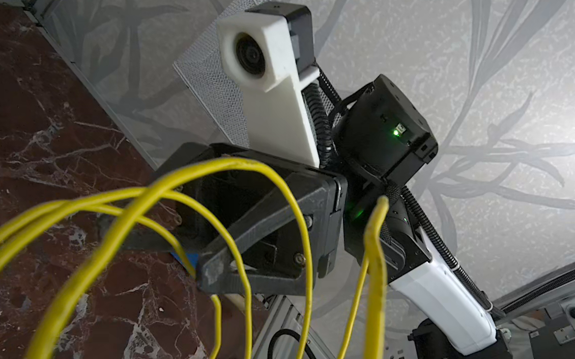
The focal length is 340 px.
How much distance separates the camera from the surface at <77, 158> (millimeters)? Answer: Around 648 mm.
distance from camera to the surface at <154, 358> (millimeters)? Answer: Around 541 mm.
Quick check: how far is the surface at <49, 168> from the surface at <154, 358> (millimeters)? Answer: Around 314 mm.
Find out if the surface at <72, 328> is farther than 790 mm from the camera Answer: No.
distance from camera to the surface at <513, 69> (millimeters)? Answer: Around 578 mm.
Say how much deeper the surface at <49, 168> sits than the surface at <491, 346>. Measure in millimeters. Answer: Around 244 mm.
